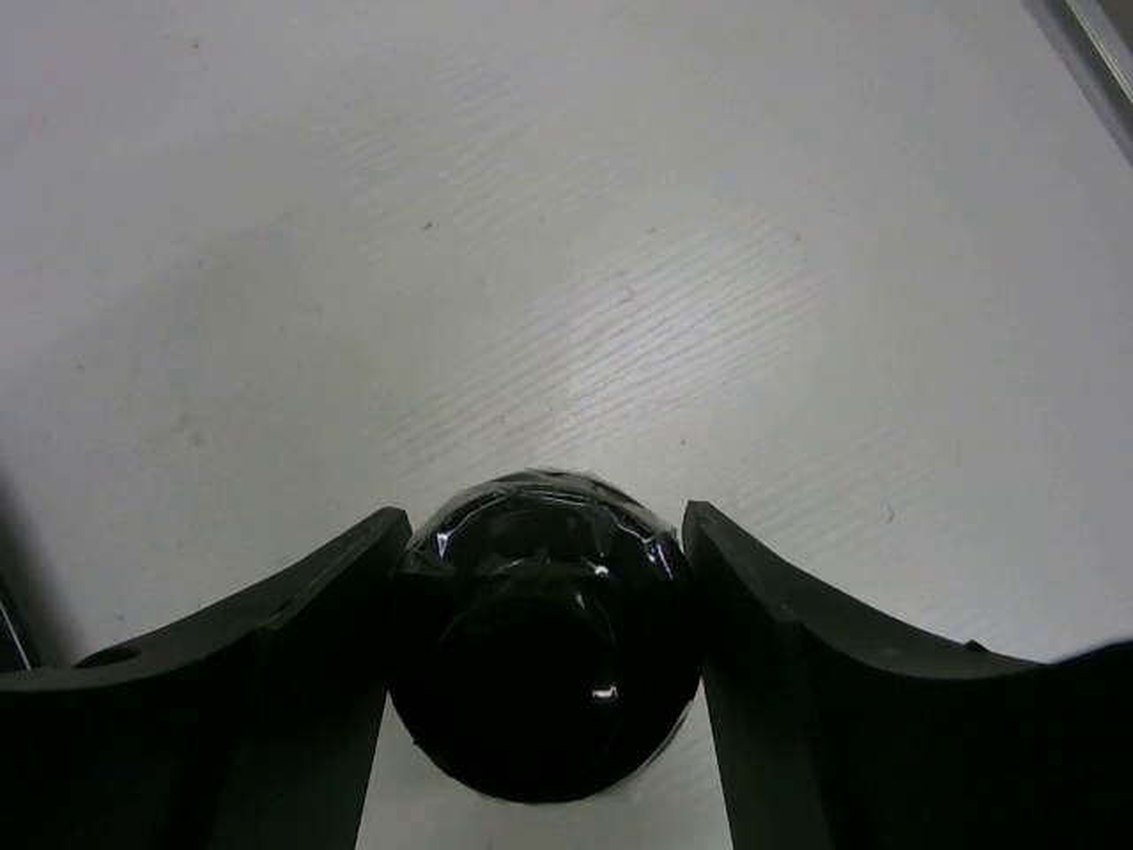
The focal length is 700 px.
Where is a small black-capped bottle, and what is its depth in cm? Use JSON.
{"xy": [544, 620], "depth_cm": 9.6}
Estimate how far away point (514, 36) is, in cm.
24.6
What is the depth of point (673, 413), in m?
0.234
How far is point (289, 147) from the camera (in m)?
0.241
